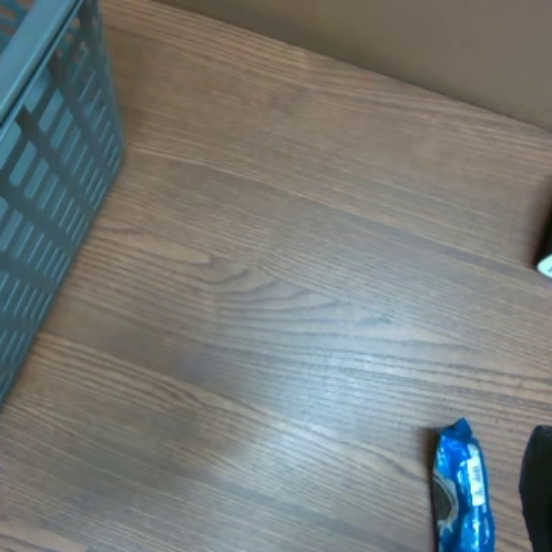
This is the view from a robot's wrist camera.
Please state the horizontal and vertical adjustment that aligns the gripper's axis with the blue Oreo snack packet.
18.1 cm right, 29.4 cm down
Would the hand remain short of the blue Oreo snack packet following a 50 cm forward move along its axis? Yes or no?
no
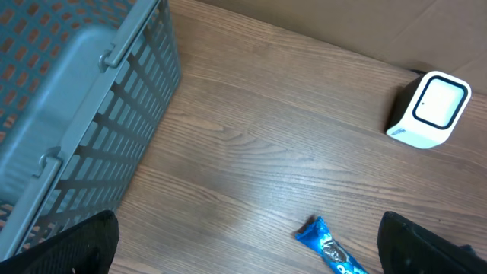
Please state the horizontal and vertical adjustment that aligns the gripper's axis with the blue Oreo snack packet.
12.5 cm right, 27.4 cm down
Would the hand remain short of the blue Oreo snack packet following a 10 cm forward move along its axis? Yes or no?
yes
